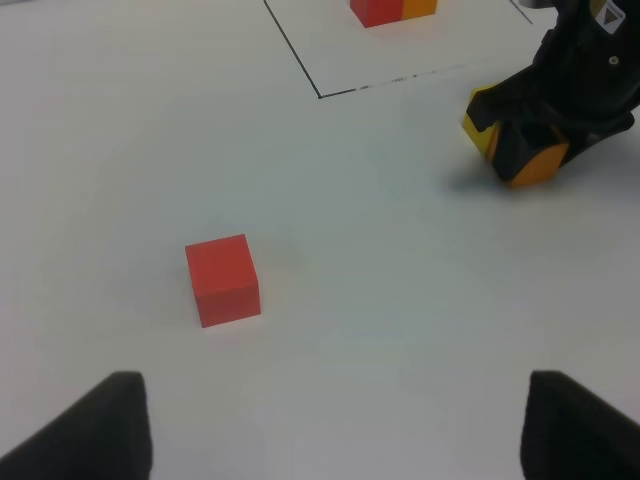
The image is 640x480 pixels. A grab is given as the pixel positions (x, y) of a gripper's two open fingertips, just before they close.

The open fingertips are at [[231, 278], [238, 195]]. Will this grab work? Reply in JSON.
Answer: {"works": false, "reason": "finger_hits_object"}

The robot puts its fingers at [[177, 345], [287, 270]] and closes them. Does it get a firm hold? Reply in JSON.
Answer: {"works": true}

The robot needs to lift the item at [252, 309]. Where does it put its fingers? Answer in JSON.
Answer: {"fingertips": [[179, 300], [270, 279]]}

